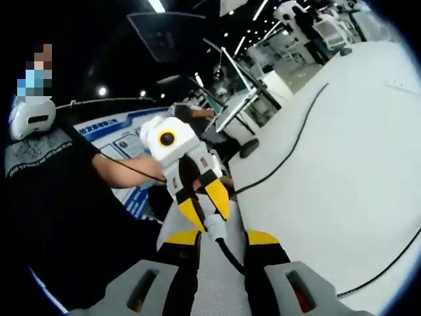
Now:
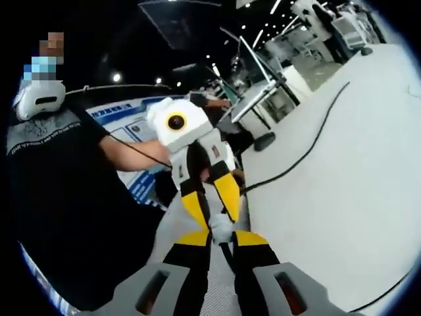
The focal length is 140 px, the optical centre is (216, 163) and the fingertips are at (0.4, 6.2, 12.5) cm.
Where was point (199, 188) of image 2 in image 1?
[193, 195]
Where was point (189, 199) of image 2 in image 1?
[184, 205]
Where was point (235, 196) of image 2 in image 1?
[225, 198]
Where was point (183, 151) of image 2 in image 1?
[175, 164]
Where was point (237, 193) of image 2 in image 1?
[226, 195]
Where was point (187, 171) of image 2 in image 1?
[180, 182]
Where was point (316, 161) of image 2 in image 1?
[298, 161]
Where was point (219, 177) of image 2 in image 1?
[208, 183]
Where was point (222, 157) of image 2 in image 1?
[210, 166]
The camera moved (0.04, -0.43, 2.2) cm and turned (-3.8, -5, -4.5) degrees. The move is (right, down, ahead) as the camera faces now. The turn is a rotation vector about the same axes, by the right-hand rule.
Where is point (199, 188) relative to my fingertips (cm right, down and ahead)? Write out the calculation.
In image 1: (193, 195)
Lens distortion: small
Corrected for the turn = (193, 195) rotated by (3.8, 5, 4.5) degrees = (204, 184)
Parallax in x = 204 - 199 = 5 px, too small to triangulate
Depth by eye ~ 16.5 cm
Right of the camera = (x - centre x) * depth / focal length = (199 - 216) * 16.5 / 140 = -2.0 cm
Down from the camera = (y - centre y) * depth / focal length = (188 - 163) * 16.5 / 140 = 2.9 cm
From the fingertips = (right, down, depth) - fingertips = (-2.0, 2.9, 16.5) - (0.4, 6.2, 12.5) = (-2.4, -3.3, 4.0) cm
Between the fingers? no
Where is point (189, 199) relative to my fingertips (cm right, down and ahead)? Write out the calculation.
In image 1: (184, 205)
Lens distortion: small
Corrected for the turn = (184, 205) rotated by (3.8, 5, 4.5) degrees = (194, 192)
Parallax in y = 192 - 199 = -7 px, too small to triangulate
Depth by eye ~ 15.0 cm
Right of the camera ~ -3.0 cm
Down from the camera ~ 4.0 cm
From the fingertips = (right, down, depth) - fingertips = (-3.0, 4.0, 15.0) - (0.4, 6.2, 12.5) = (-3.4, -2.2, 2.5) cm
Between the fingers? no
